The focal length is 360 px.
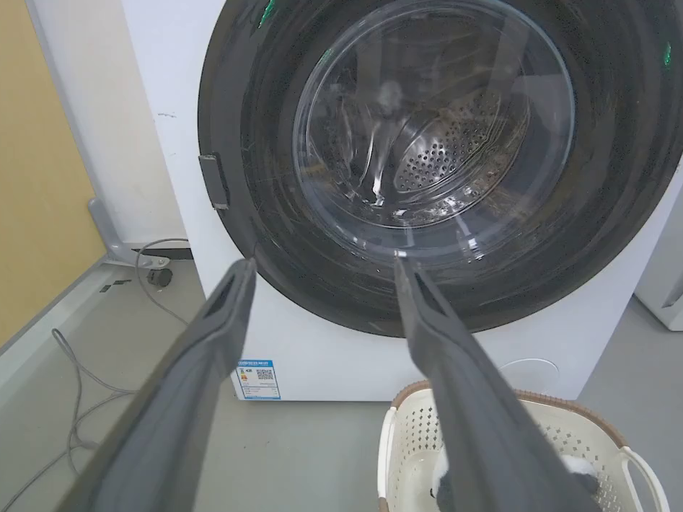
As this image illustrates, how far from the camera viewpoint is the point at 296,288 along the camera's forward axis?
1.499ft

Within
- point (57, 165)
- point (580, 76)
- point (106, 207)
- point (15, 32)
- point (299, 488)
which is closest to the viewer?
point (580, 76)

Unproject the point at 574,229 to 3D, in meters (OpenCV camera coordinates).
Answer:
(0.263, -0.030, 0.398)

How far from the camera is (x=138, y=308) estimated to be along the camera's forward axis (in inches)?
37.30

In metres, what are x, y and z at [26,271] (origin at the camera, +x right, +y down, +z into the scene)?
(-0.737, 0.037, 0.781)

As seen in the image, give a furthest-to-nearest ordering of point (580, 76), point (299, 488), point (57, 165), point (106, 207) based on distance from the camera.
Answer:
point (106, 207)
point (57, 165)
point (299, 488)
point (580, 76)

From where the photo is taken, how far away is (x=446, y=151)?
438 millimetres

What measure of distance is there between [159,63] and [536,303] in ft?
1.674

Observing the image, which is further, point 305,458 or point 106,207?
point 106,207

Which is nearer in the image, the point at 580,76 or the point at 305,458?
the point at 580,76

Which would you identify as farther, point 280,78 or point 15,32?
point 15,32

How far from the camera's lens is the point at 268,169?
1.319ft

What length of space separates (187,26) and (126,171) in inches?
30.89

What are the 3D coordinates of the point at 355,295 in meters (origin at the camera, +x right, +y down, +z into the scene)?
(0.017, 0.052, 0.466)

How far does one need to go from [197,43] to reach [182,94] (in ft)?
0.178

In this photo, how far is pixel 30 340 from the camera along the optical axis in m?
0.806

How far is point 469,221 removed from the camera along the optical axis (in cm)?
47.2

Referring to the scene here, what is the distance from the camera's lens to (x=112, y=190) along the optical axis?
0.996 m

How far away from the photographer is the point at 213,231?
1.472 ft

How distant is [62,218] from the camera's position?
0.870m

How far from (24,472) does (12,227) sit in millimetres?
506

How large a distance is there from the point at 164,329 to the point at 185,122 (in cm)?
65.4

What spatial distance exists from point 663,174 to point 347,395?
53.5 centimetres
